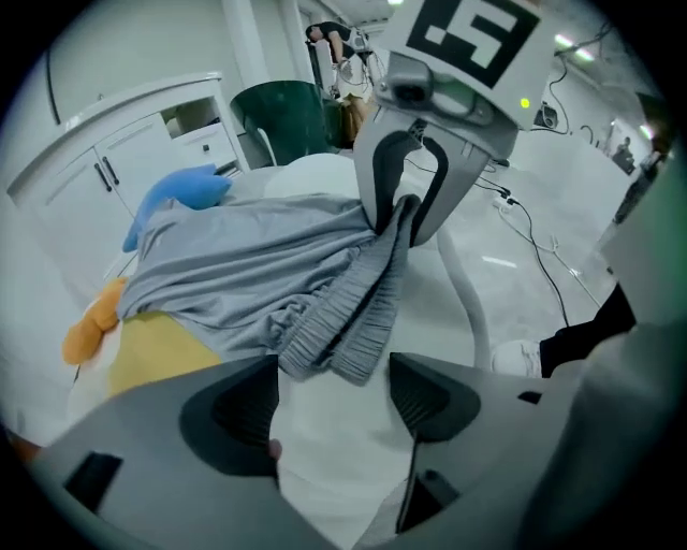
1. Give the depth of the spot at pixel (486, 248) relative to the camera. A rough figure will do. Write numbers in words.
Four hundred sixteen millimetres.
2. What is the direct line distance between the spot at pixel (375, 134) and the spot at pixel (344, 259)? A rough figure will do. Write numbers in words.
One hundred two millimetres.
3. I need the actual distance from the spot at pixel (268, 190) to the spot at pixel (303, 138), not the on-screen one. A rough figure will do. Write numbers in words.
One thousand one hundred nineteen millimetres.
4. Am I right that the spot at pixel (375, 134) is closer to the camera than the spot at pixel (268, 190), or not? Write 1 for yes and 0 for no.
1
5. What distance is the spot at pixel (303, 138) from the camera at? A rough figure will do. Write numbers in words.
Nine hundred ninety-one millimetres.
